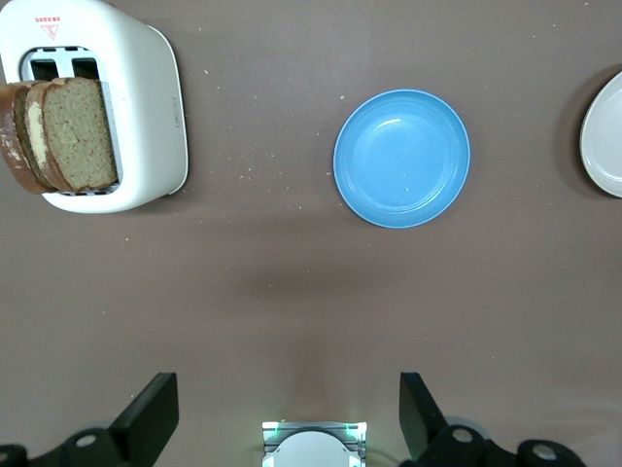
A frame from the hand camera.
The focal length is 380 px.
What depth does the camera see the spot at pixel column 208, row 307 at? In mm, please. ~637 millimetres
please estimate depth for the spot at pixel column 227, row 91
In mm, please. ~539 millimetres
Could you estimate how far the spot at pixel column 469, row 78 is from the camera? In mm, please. ~536 millimetres
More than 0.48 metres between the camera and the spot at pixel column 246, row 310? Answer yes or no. yes
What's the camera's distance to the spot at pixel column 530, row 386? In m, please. ~0.684 metres
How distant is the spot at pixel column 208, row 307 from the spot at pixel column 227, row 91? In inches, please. ~13.7 inches
